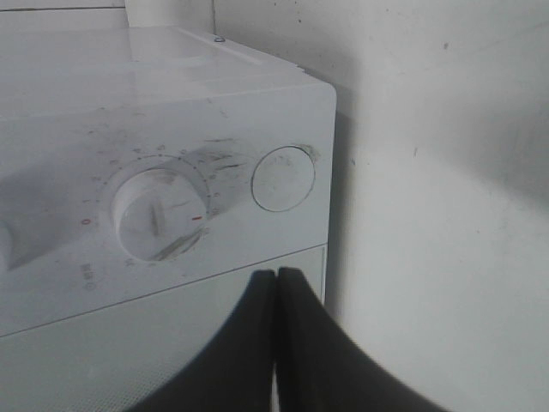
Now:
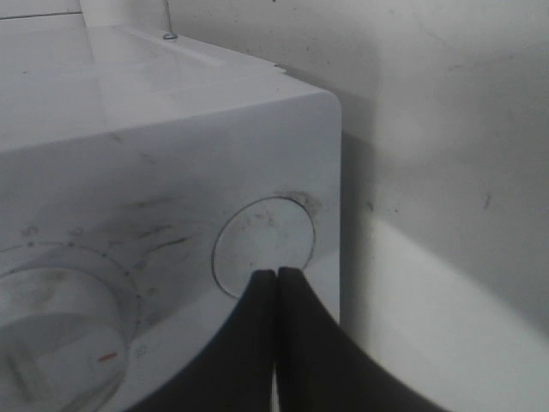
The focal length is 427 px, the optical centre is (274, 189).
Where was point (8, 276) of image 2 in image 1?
[148, 170]
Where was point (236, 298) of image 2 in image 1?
[263, 208]
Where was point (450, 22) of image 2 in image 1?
[399, 48]
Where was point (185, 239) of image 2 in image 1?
[238, 164]
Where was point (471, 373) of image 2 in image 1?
[404, 263]
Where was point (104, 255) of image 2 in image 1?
[194, 167]
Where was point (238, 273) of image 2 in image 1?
[266, 192]
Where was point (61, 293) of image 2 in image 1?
[177, 180]
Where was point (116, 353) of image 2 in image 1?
[201, 217]
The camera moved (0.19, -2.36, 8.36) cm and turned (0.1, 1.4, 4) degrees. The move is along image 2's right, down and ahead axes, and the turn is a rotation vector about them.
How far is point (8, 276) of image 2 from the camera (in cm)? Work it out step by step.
In image 1: (148, 170)
Lens distortion: small
Corrected for the turn = (148, 170) rotated by (-0.1, -1.4, -4) degrees = (136, 180)
Disparity in x = 136 - 8 = 128 px
Pixels from centre = 136 - 274 = -138 px
Depth = (focal length * move right - pixels from centre * move ahead) / disparity = (427 * 0.19 - (-138) * 8.36) / 128 = (81.13 - (-1153.68)) / 128 = 1234.81 / 128 = 9.6 cm
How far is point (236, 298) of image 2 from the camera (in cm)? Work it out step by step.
In image 1: (263, 208)
Lens distortion: small
Corrected for the turn = (263, 208) rotated by (-0.1, -1.4, -4) degrees = (254, 210)
Disparity in y = 210 - 298 = -88 px
Pixels from centre = 210 - 189 = 21 px
Depth = (focal length * move down - pixels from centre * move ahead) / disparity = (427 * (-2.36) - 21 * 8.36) / (-88) = (-1007.72 - 175.56) / (-88) = -1183.28 / (-88) = 13.4 cm
